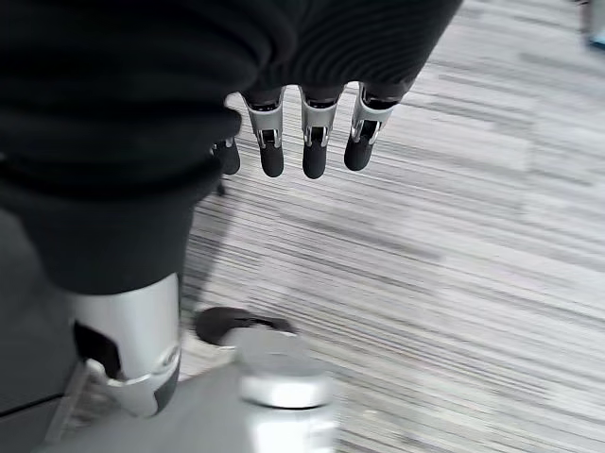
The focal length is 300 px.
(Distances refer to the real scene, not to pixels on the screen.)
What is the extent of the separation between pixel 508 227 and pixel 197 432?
0.63 meters

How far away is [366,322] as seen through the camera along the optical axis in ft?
1.76

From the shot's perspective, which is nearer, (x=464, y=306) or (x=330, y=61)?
(x=330, y=61)

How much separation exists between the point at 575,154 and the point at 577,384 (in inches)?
17.26

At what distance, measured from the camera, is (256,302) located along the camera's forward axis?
0.56m

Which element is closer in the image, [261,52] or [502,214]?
[261,52]

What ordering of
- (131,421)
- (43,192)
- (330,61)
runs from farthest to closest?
(131,421)
(330,61)
(43,192)

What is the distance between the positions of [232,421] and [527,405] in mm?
563

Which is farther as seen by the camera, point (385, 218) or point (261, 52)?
point (385, 218)

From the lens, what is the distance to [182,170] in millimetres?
61

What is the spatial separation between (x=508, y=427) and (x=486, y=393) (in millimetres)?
59

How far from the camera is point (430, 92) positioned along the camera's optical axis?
64.9 cm

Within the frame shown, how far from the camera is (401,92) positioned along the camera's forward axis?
11.5 cm

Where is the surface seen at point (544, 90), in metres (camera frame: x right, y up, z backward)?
(0.551, 0.329, -0.637)

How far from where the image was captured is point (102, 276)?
0.202 feet

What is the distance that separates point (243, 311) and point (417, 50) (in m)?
0.52

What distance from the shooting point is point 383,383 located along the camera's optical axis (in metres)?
0.51

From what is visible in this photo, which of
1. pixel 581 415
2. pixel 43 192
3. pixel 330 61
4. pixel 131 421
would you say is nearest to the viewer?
pixel 43 192

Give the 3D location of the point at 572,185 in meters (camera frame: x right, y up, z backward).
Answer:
(0.551, 0.110, -0.575)

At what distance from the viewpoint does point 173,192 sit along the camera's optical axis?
0.06m

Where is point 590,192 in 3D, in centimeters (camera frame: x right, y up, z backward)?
(58.2, 9.5, -56.9)

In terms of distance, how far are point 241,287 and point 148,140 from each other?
0.53m

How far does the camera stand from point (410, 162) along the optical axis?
607mm
